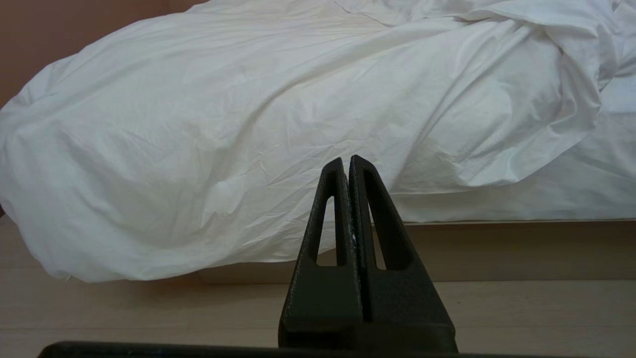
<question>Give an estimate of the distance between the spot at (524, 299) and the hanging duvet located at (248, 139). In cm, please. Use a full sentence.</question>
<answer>The spot at (524, 299) and the hanging duvet located at (248, 139) are 83.7 cm apart.</answer>
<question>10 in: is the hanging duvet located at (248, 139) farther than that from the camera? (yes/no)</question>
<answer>Yes.</answer>
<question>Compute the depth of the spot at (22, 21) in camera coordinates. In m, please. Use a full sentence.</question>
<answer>The range from the camera to the spot at (22, 21) is 1.299 m.</answer>
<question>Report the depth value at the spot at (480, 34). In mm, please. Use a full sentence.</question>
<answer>In camera coordinates, the spot at (480, 34) has a depth of 483 mm.</answer>
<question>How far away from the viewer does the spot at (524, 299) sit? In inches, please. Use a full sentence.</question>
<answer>The estimated depth of the spot at (524, 299) from the camera is 33.5 in.</answer>
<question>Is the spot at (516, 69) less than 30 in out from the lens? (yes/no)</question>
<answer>Yes.</answer>
